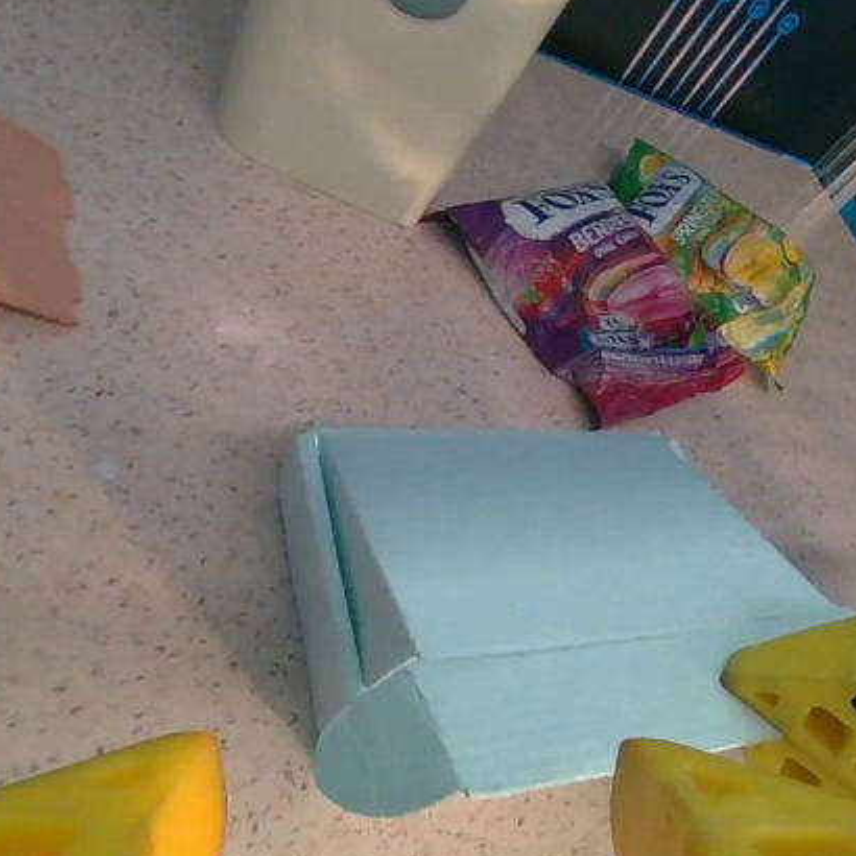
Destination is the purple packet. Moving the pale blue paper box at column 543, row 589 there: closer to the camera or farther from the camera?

farther

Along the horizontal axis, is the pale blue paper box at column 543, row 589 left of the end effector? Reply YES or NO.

NO

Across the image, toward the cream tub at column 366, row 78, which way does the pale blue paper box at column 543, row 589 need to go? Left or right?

left

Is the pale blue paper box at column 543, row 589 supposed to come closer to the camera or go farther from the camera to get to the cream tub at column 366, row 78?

farther

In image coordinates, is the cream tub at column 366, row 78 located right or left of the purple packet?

left

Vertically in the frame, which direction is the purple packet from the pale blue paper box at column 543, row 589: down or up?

up

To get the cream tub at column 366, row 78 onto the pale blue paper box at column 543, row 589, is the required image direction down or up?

down

